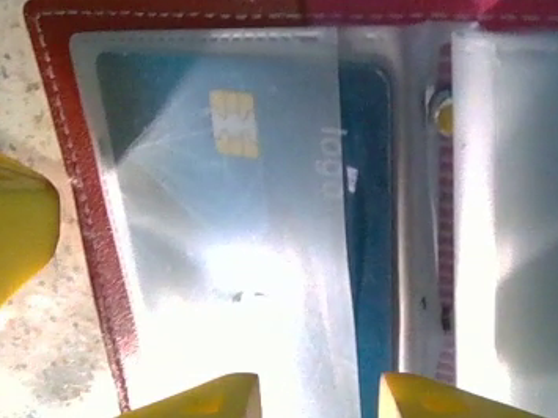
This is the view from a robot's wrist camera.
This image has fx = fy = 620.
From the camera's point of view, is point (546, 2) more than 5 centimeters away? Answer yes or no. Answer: Yes
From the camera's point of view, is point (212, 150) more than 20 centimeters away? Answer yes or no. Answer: No
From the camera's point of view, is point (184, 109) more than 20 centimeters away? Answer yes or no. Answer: No
